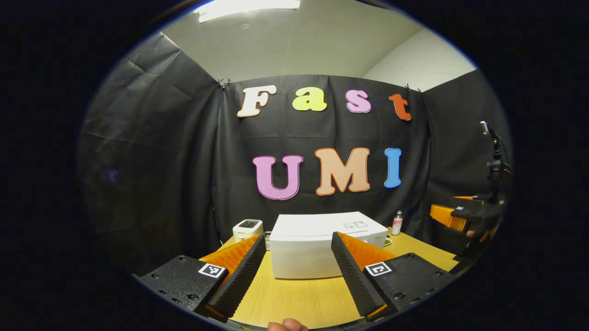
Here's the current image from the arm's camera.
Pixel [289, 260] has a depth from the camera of 36.3 cm.
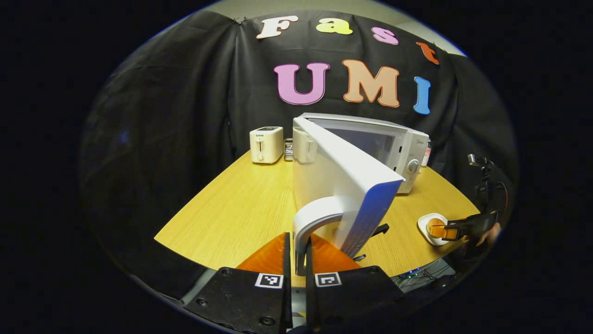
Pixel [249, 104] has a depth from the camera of 72.2 cm.
